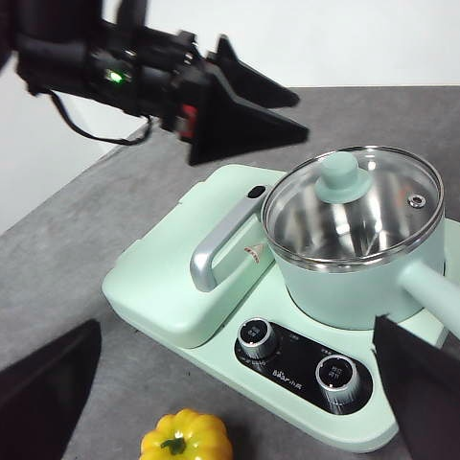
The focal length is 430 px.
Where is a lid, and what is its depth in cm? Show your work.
Position in the image: (354, 208)
Endpoints: (266, 230), (442, 185)
Span in pixels = sqrt((442 - 266)^2 + (230 - 185)^2) = 182 px
Real span: about 15.4 cm
Depth = focal length * real span / span in pixels = 430 * 15.4 / 182 = 36.4 cm
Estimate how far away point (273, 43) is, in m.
0.889
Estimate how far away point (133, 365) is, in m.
0.511
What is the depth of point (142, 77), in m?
0.305
